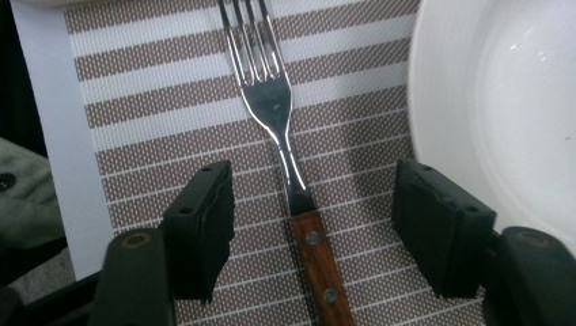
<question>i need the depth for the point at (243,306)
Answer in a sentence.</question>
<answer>That's 142 millimetres.</answer>
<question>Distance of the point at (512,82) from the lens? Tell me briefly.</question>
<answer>About 142 millimetres from the camera.</answer>
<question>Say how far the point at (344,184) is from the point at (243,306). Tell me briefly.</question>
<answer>About 77 millimetres apart.</answer>
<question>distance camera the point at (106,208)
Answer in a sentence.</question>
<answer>It's roughly 137 millimetres from the lens.</answer>
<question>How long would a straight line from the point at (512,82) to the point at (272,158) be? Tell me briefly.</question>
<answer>Roughly 122 millimetres in a straight line.</answer>
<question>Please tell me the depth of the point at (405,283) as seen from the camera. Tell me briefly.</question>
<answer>About 147 millimetres from the camera.</answer>
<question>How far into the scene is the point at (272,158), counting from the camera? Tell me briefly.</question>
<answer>Estimated at 143 millimetres.</answer>
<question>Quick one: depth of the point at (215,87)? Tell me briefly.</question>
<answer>Somewhere near 141 millimetres.</answer>
